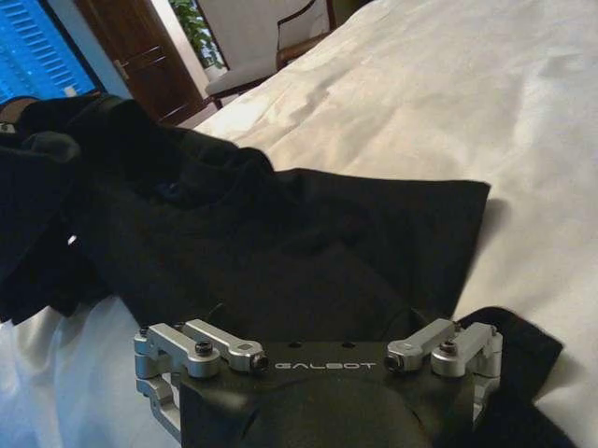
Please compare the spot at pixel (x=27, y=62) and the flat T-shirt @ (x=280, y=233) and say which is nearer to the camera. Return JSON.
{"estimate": "flat T-shirt @ (x=280, y=233)"}
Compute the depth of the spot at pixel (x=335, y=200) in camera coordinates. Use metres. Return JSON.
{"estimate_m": 0.304}
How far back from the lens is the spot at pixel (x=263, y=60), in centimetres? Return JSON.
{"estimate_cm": 349.6}
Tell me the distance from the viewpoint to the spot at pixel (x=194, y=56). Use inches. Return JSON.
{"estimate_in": 198.6}
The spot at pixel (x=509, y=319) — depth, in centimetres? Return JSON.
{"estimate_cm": 17.9}
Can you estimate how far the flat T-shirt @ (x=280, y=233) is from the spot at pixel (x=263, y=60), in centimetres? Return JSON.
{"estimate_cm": 360.4}
